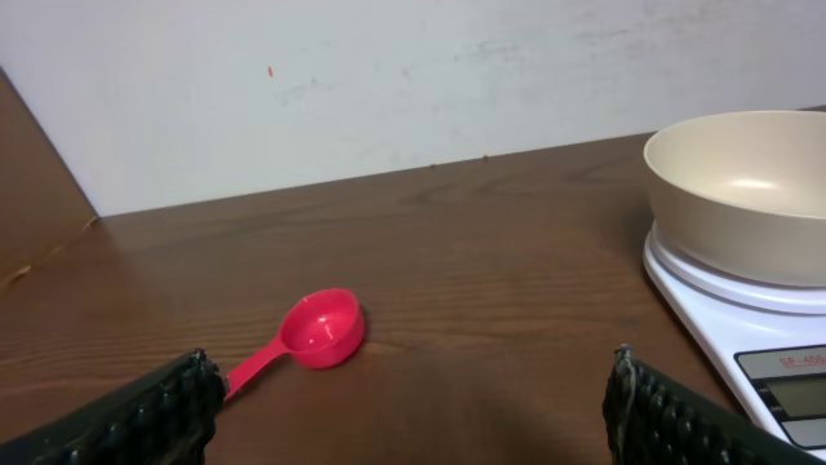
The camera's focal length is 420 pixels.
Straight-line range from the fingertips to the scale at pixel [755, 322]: 26.9 cm.
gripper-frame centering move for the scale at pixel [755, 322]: Right by 21.2 cm, down by 9.2 cm.
